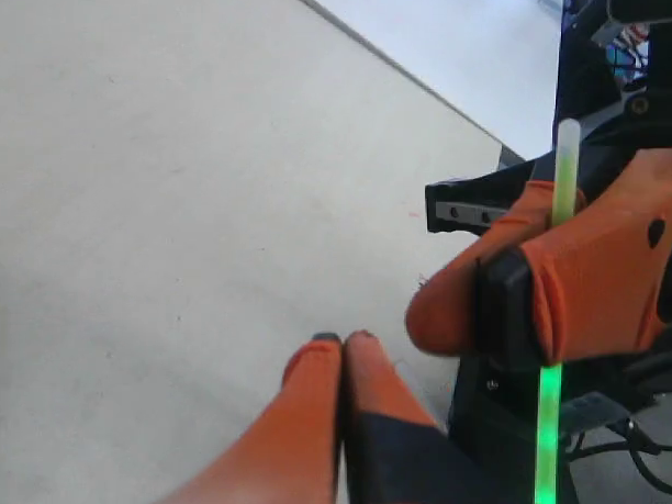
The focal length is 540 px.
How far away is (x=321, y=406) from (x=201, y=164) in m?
0.393

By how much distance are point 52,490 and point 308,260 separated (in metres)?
0.231

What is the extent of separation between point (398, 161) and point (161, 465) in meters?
0.384

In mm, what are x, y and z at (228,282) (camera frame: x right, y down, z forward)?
(-78, 22, 397)

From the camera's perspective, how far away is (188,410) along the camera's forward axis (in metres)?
0.336

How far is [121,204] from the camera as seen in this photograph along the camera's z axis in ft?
1.289

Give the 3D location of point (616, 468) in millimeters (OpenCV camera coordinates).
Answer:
(672, 517, 1330)

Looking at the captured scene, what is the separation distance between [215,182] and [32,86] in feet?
0.506

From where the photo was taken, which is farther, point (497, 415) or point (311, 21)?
point (311, 21)

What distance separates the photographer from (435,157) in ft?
2.052

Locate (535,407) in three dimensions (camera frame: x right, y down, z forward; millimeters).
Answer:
(145, 113, 402)

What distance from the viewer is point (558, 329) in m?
0.133

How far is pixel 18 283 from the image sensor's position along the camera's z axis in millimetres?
331

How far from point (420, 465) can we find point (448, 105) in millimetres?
694

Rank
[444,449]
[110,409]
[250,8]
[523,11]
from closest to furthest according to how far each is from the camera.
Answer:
1. [444,449]
2. [110,409]
3. [250,8]
4. [523,11]

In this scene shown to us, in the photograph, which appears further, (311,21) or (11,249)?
(311,21)

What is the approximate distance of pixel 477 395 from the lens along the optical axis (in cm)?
40.9

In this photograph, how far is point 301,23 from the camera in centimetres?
65.3

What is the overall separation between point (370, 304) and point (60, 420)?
23.6 centimetres

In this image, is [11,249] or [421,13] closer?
[11,249]

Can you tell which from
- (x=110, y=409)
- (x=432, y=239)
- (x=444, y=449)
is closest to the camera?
(x=444, y=449)

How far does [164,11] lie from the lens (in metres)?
0.541

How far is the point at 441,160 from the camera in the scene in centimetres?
62.7
